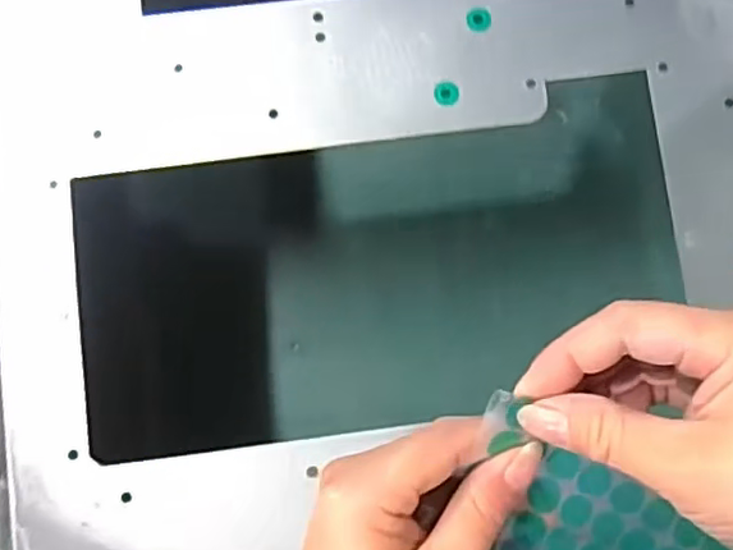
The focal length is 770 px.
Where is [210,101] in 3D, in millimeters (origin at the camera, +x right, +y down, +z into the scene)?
(-69, -80, 362)

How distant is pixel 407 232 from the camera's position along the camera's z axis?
0.485m

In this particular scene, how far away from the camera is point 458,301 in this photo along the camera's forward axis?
0.487m

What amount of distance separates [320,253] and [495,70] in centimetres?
17.5

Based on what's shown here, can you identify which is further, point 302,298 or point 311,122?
point 302,298

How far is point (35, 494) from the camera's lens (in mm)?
343

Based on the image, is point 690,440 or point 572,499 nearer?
point 690,440

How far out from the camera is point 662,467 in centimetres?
21.8

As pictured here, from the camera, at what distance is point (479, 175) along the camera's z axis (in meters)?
0.485

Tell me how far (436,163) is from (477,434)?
269 millimetres

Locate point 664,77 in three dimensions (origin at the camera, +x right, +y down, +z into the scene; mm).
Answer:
(141, -92, 348)

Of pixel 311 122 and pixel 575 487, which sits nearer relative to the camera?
pixel 575 487

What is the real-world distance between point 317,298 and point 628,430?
11.02 inches

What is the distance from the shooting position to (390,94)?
14.07 inches

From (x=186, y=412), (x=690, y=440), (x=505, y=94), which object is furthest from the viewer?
(x=186, y=412)

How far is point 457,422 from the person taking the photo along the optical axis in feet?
0.799

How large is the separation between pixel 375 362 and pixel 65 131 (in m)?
0.221

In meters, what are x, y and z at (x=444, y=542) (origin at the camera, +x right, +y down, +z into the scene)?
(0.025, 0.083, 0.238)

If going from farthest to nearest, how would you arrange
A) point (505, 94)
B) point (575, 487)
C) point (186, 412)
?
point (186, 412)
point (505, 94)
point (575, 487)

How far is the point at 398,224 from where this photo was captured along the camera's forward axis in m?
0.484

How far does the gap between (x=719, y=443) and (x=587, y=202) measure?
287 mm

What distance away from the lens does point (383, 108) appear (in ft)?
1.173

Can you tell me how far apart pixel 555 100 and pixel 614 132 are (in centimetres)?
4.3
